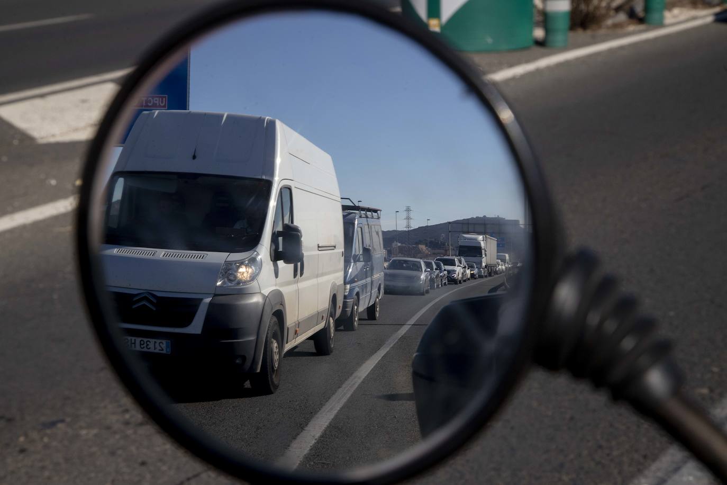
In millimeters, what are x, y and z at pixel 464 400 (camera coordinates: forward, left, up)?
(1247, -178, -278)

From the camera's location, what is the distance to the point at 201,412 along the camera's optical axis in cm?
143

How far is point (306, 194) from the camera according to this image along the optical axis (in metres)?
1.38

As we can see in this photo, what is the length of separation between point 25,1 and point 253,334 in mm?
23065

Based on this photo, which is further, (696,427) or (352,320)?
(352,320)

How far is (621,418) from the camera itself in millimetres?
4254

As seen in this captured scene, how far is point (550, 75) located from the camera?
12.2m

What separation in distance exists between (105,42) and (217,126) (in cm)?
1598

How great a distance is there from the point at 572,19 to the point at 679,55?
3.52m

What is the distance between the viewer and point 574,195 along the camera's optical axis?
7.84m

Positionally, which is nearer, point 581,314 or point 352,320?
point 581,314

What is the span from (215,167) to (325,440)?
680mm

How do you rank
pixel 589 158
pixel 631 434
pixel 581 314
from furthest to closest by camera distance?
pixel 589 158, pixel 631 434, pixel 581 314

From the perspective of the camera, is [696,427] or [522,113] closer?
[696,427]

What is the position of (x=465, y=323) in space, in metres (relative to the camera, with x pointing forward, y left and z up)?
(1.32, -0.19, -0.15)

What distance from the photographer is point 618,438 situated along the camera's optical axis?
4.00m

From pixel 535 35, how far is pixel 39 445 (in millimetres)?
13869

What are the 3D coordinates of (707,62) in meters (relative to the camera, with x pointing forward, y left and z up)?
(12.34, -5.98, 3.13)

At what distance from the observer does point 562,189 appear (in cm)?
804

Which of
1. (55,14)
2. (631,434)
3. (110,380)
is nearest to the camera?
(631,434)

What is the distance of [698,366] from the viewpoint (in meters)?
4.61

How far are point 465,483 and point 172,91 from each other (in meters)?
2.76

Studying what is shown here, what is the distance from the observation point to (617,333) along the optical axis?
38.9 inches
